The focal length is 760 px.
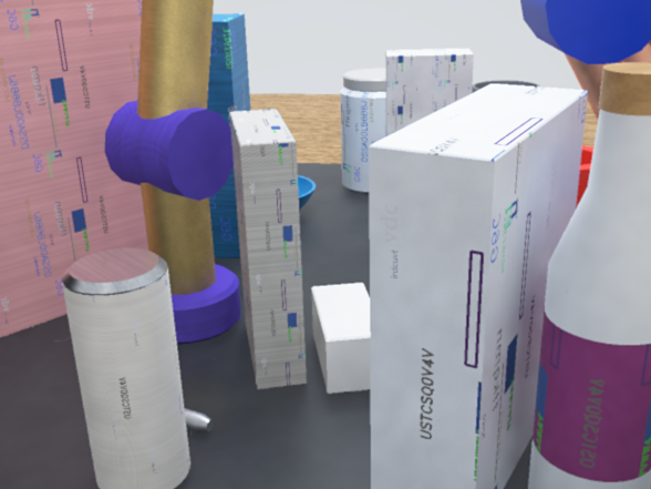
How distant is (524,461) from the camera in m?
0.443

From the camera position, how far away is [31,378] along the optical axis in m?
0.543

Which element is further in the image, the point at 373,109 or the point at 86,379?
the point at 373,109

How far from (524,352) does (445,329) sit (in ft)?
0.271

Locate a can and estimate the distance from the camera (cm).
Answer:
[128, 372], 38.4 cm

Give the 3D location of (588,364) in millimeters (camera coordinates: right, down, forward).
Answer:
(120, 54, 347)

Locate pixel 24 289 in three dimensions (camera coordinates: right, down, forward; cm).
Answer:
(-24.0, 3.6, 60.4)

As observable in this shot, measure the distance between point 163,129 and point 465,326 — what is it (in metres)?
0.282

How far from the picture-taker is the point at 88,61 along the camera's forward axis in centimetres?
59.2

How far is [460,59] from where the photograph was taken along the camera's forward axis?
759 mm

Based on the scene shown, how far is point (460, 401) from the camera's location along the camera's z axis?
35.7cm

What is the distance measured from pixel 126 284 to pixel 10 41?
27.6cm

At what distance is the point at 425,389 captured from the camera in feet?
1.196

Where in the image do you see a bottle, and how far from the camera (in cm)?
(610, 323), 33.5 cm

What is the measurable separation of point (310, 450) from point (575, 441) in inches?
6.38

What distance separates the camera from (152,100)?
0.536 meters

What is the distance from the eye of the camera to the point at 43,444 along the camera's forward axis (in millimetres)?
471

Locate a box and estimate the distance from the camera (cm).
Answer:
[4,113], 55.8 cm
